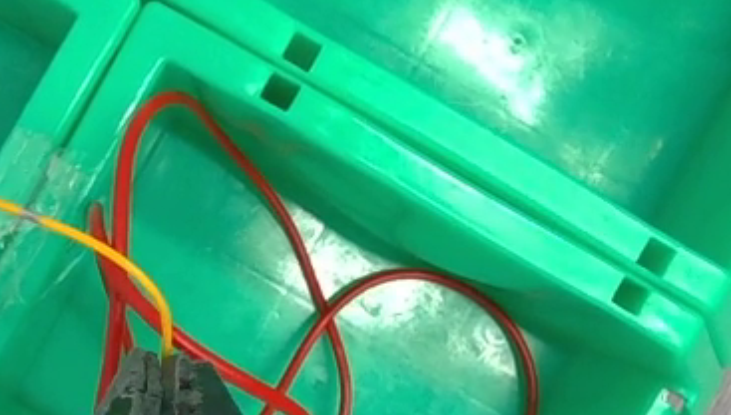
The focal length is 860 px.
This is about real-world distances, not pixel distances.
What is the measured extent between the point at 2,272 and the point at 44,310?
0.030 meters

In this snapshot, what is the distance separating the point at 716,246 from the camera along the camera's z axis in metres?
0.255

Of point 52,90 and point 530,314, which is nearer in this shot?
point 52,90

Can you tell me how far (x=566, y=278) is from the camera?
0.200 metres

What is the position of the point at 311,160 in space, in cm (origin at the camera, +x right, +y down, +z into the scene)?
(-1.4, -1.1, 20.9)

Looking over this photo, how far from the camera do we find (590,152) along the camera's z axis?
28.5 centimetres

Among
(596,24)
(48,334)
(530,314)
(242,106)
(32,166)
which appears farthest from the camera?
(596,24)

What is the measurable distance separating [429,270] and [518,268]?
0.231ft

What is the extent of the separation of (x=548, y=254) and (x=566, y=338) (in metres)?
0.076

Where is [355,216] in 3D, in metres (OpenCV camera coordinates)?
(-0.004, 0.003, 0.238)

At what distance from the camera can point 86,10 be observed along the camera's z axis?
0.180m

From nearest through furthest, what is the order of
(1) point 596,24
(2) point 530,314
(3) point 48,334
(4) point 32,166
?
(4) point 32,166
(3) point 48,334
(2) point 530,314
(1) point 596,24

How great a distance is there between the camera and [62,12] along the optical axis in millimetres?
189

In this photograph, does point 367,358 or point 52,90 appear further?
point 367,358

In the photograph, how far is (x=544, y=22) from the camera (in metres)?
0.284

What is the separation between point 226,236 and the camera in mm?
260

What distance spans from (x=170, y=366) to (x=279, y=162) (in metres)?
0.109

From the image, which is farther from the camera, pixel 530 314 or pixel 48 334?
pixel 530 314

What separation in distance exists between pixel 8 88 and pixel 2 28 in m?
0.018

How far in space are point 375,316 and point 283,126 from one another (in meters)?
0.094

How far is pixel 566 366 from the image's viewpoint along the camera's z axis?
27.9 cm

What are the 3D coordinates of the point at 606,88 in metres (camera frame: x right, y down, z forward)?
(0.072, -0.036, 0.287)

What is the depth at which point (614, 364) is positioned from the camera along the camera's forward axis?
0.854 feet
